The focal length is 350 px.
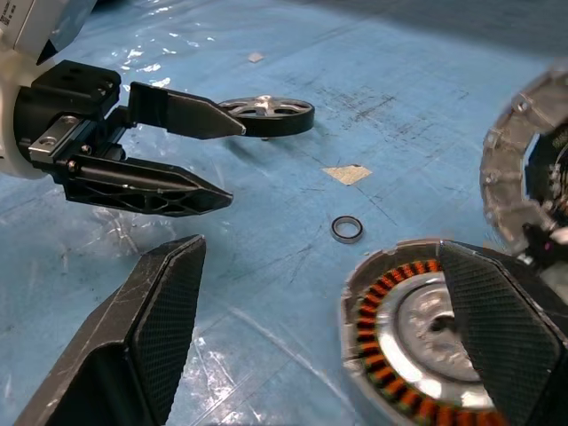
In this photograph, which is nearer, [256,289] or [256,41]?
[256,289]

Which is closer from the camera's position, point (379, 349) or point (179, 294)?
point (179, 294)

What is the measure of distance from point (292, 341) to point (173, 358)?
104mm

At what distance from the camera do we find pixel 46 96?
0.161 m

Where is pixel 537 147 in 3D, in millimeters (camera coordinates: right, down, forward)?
(93, -25, 126)

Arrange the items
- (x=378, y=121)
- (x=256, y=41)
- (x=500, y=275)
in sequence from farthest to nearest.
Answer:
(x=256, y=41) → (x=378, y=121) → (x=500, y=275)

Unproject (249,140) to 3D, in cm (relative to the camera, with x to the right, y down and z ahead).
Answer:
(-2.6, -6.4, 30.3)

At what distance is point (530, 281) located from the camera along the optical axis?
7.2 centimetres

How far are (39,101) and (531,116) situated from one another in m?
0.205

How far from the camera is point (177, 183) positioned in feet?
0.530

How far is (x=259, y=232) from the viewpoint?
0.226m

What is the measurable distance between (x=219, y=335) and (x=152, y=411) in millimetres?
112

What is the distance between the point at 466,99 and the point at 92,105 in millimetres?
307

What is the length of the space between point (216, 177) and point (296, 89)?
0.154 metres

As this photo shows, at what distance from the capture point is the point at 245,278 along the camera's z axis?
20.0 centimetres

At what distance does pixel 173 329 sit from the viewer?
0.253ft

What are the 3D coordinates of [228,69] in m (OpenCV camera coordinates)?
(-0.062, -0.174, 0.417)

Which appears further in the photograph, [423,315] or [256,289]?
[256,289]

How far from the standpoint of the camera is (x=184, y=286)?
8.4cm

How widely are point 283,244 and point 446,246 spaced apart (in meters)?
0.126

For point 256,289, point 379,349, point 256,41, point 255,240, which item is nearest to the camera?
point 379,349

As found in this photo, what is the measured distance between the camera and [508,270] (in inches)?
2.98

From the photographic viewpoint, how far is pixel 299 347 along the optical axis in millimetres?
169
